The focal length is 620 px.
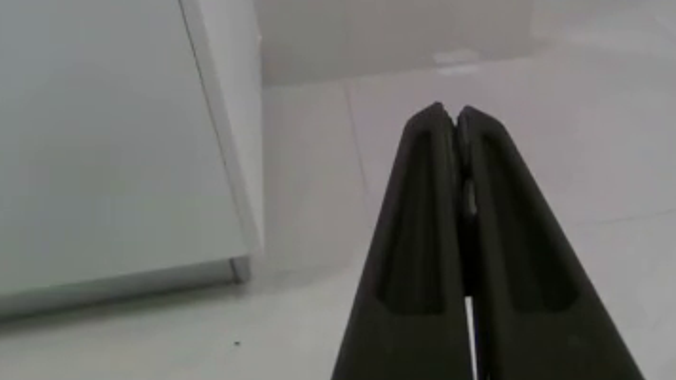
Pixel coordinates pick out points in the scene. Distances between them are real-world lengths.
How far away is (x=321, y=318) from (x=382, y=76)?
553mm

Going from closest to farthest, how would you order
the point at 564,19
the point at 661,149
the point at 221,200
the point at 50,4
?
the point at 50,4
the point at 221,200
the point at 661,149
the point at 564,19

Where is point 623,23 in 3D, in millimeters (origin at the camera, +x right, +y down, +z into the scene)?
(618, -357, 1269)

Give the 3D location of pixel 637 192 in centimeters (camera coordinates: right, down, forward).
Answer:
(47.7, 0.7, 95.1)

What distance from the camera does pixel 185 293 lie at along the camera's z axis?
3.033 ft

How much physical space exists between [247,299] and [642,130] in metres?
0.721

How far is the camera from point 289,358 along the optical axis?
32.67 inches

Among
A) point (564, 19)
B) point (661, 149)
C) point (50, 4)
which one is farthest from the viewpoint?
point (564, 19)

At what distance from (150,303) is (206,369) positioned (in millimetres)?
144

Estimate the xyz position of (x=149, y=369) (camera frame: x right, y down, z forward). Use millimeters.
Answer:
(-235, 227, 846)

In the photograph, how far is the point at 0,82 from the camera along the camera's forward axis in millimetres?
611

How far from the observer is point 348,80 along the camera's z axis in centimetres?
122.9

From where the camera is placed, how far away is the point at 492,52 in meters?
1.308

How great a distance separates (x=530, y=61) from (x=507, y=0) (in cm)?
14.3

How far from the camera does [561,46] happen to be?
1.239 meters

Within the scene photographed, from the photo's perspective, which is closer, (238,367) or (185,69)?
(185,69)

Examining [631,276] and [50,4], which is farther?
[631,276]

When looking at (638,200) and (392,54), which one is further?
(392,54)

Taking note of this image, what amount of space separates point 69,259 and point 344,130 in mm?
504

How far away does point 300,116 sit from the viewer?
1.161m

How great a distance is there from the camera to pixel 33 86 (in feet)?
2.022

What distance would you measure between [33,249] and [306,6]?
26.40 inches

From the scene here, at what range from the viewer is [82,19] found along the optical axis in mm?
577
